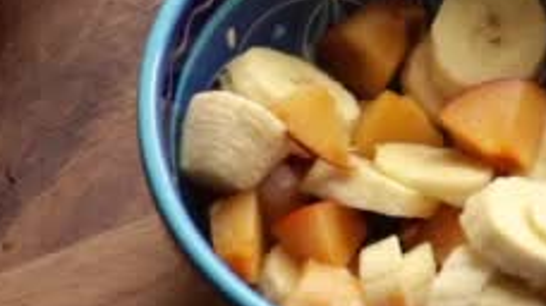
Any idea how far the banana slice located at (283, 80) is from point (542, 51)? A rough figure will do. ~7 centimetres
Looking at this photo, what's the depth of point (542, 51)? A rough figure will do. ~65 centimetres
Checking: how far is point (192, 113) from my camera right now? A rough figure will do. ~62 centimetres
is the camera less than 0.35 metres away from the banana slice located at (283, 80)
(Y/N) N
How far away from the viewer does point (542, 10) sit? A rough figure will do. ~65 centimetres
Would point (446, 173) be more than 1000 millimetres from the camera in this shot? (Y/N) N
